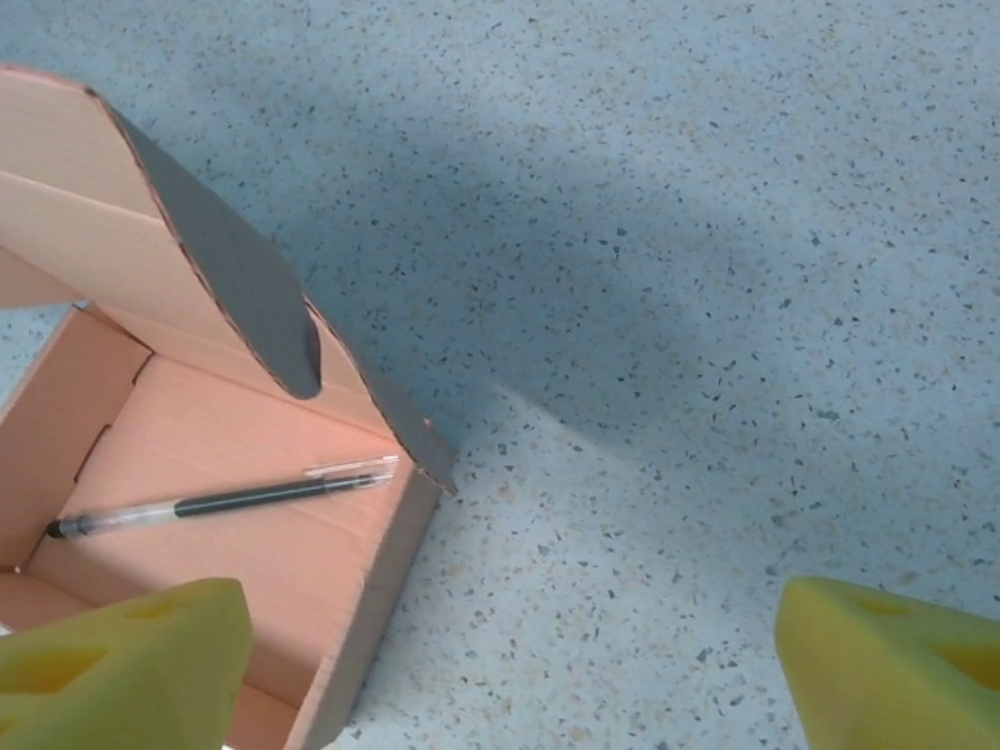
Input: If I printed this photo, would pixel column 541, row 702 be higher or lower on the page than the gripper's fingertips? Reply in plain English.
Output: In the photo, pixel column 541, row 702 appears lower than the gripper's fingertips.
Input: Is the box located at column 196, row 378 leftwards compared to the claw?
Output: yep
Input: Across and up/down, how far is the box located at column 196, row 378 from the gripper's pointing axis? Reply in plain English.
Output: You'd move 13.2 cm to the left and 4.1 cm down.
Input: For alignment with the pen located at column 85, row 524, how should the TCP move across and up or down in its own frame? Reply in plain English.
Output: The sideways and vertical offset from the gripper's axis to the pen located at column 85, row 524 is 16.6 cm to the left and 8.3 cm down.
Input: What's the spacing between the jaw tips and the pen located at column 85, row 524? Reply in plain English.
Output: About 22.1 cm.
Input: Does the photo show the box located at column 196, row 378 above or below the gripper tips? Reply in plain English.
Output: The box located at column 196, row 378 appears above the gripper tips in the photo.
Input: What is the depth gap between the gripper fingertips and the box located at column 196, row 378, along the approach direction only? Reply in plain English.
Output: Around 16.4 cm to go.
